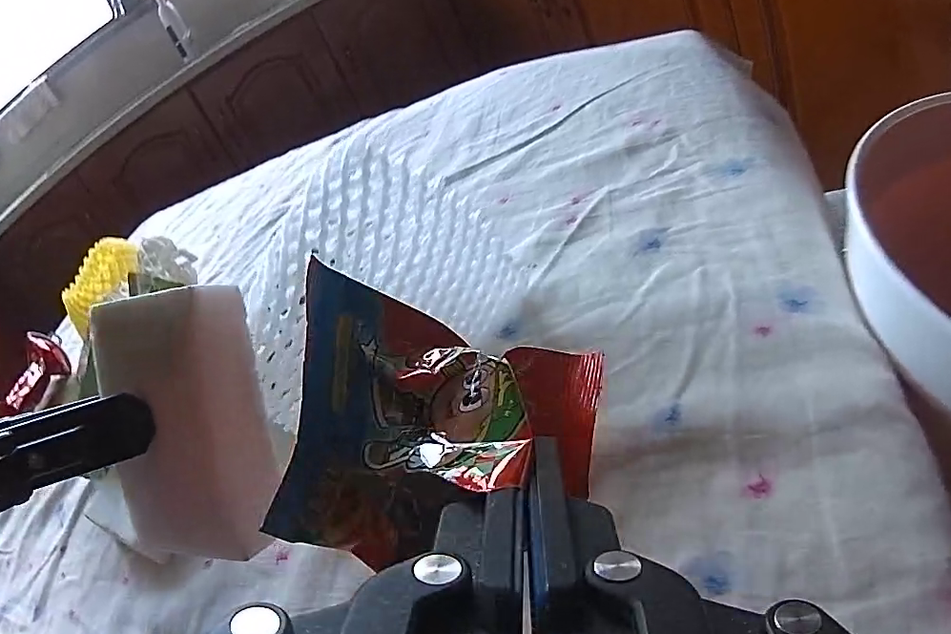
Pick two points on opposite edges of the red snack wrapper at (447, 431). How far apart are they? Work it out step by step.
Real size ≈ 6.6 cm
Edges: (302, 406), (590, 457)
Size in pixels = √((590 - 302)² + (457 - 406)²) = 292 px
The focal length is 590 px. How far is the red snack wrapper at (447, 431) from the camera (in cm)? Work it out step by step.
Depth = focal length · real size / size in pixels = 590 · 6.6 / 292 = 13.3 cm
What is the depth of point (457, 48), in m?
1.48
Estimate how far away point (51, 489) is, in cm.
28.5
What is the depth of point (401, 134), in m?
0.48
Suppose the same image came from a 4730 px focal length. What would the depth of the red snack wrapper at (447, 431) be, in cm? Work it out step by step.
Depth = focal length · real size / size in pixels = 4730 · 6.6 / 292 = 106.9 cm
